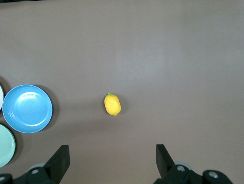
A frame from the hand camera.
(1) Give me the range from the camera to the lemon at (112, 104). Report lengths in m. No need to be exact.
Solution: around 0.57m
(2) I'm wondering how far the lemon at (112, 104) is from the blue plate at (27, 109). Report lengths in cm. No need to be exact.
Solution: around 35cm
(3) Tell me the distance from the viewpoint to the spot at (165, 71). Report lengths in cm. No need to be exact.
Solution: around 61cm
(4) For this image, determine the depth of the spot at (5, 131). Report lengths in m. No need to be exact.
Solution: around 0.60m
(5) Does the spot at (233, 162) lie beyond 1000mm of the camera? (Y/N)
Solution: N
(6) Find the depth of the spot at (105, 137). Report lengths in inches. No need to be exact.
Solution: around 25in
